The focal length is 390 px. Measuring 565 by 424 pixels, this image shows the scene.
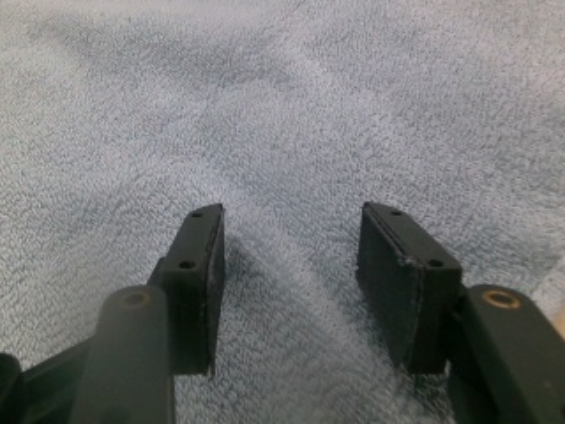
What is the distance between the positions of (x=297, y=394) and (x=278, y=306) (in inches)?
1.06

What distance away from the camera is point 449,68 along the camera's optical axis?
184mm

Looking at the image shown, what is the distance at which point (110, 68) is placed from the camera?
0.21m

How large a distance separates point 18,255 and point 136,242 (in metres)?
0.06

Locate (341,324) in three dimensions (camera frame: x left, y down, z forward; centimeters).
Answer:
(-1.6, 3.1, 10.8)

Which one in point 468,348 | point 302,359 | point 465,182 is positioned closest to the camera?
point 468,348

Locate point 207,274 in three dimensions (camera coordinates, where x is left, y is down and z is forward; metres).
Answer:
(0.016, 0.013, 0.079)

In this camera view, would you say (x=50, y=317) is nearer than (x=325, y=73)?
Yes

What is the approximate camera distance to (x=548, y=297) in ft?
0.35

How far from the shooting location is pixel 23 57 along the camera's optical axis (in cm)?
22.6

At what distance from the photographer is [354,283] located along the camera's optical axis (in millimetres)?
119

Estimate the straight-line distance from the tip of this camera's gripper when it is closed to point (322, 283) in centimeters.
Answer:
2.0

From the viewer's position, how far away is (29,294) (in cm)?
13.9

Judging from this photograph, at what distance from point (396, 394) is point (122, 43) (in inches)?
8.80

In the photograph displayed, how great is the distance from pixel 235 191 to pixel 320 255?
50 millimetres

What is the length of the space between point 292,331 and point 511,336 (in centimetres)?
5.8

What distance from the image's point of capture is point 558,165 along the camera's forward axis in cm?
14.3

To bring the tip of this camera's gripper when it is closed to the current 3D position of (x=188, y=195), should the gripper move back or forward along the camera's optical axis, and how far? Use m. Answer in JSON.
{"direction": "forward", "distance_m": 0.049}

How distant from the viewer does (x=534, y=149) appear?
0.500 ft

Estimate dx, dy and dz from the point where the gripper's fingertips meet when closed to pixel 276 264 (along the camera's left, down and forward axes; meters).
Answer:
(0.004, 0.011, 0.016)

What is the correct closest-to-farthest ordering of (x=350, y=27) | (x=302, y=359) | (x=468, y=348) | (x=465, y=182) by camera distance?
1. (x=468, y=348)
2. (x=302, y=359)
3. (x=465, y=182)
4. (x=350, y=27)

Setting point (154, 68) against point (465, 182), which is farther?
point (154, 68)

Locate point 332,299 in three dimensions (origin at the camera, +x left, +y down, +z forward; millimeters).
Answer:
(-15, 26, 115)

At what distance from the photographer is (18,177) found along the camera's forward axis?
17.6cm

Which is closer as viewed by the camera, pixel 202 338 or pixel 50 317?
pixel 202 338

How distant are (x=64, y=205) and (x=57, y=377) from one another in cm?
12.2

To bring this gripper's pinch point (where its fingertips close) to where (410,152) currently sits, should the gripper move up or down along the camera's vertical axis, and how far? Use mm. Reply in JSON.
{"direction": "up", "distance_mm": 31}
